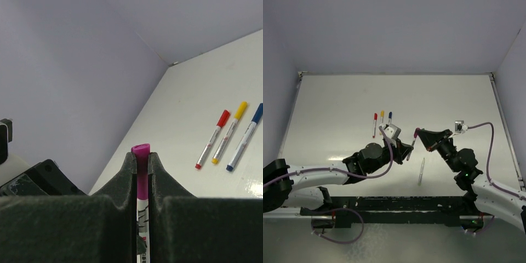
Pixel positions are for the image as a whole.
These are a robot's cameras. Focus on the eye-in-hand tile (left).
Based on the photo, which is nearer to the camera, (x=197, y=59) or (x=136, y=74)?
(x=197, y=59)

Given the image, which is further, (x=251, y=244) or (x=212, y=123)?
(x=212, y=123)

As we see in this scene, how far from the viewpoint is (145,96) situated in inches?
35.71

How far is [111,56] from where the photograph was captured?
0.840 metres

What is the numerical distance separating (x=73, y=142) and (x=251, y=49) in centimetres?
62.3

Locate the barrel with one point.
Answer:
(142, 220)

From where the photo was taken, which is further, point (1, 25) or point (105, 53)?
point (105, 53)

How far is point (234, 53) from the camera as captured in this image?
57.9 cm

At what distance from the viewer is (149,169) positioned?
110 millimetres

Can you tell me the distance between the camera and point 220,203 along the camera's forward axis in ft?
0.109

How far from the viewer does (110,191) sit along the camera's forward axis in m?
0.082

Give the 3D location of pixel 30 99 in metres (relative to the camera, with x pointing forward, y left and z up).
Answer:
(0.722, 0.328, 0.106)

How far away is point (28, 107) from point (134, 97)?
391mm

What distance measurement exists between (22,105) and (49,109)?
8.2cm

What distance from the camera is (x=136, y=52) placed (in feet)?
2.905

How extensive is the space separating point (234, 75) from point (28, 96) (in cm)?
62.2

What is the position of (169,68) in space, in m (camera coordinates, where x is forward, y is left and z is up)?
(0.910, -0.163, 0.269)

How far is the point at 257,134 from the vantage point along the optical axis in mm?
358
